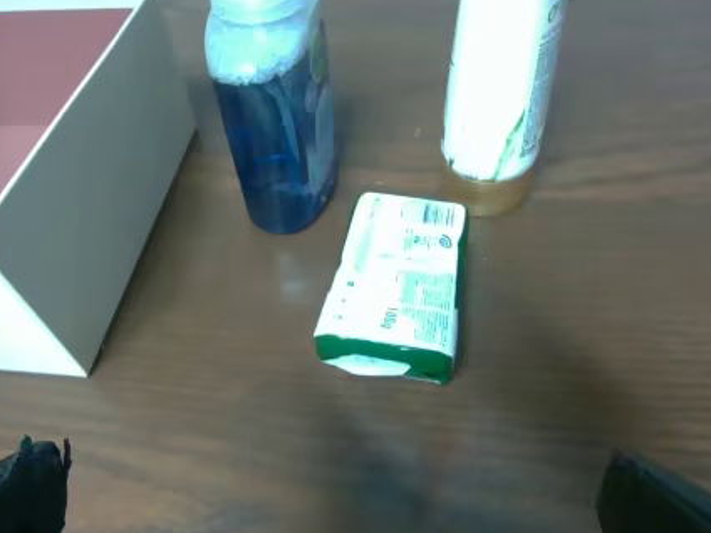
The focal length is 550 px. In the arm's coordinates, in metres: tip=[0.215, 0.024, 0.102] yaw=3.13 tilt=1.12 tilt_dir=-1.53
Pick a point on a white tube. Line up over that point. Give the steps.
White tube: pixel (502, 76)
Going straight down, the gripper lands: below the picture
Offset right in the picture ≈ 0.069 m
Offset up in the picture ≈ 0.182 m
Picture right, in the arm's axes = (cos(yaw), sin(yaw)) = (cos(3.13), sin(3.13)) = (-1.000, 0.012)
Picture up, in the arm's axes = (-sin(yaw), cos(yaw)) = (-0.012, -1.000)
Move = offset right × picture right + offset up × picture up = 0.069 × (-1.000, 0.012) + 0.182 × (-0.012, -1.000) = (-0.071, -0.181) m
Goal = tip + move = (0.215, 0.024) + (-0.071, -0.181) = (0.144, -0.157) m
Length of the move = √((-0.071)² + (-0.181)²) = 0.194 m
Lined up to begin with (within 0.02 m)? 0.194 ≥ 0.02, so no
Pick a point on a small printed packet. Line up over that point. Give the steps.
Small printed packet: pixel (396, 285)
Going straight down, the gripper lands: below the picture
Offset right in the picture ≈ 0.019 m
Offset up in the picture ≈ 0.114 m
Picture right, in the arm's axes = (cos(yaw), sin(yaw)) = (cos(3.13), sin(3.13)) = (-1.000, 0.012)
Picture up, in the arm's axes = (-sin(yaw), cos(yaw)) = (-0.012, -1.000)
Move = offset right × picture right + offset up × picture up = 0.019 × (-1.000, 0.012) + 0.114 × (-0.012, -1.000) = (-0.020, -0.114) m
Goal = tip + move = (0.215, 0.024) + (-0.020, -0.114) = (0.195, -0.090) m
Length of the move = √((-0.020)² + (-0.114)²) = 0.116 m
Lined up to begin with (within 0.02 m)? 0.116 ≥ 0.02, so no
